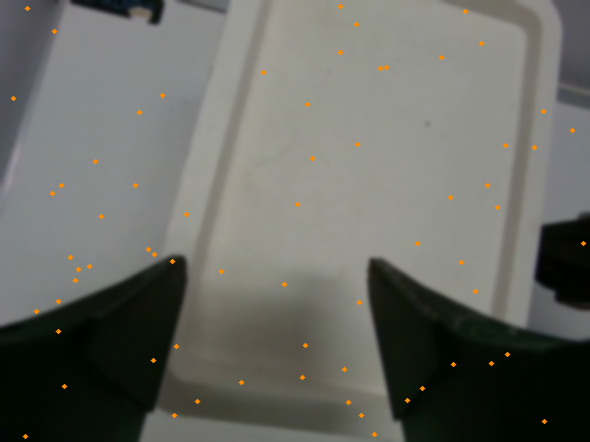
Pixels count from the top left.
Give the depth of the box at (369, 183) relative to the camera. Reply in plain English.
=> The box at (369, 183) sits about 207 millimeters away.
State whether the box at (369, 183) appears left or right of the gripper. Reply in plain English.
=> Right, as far as I can tell.
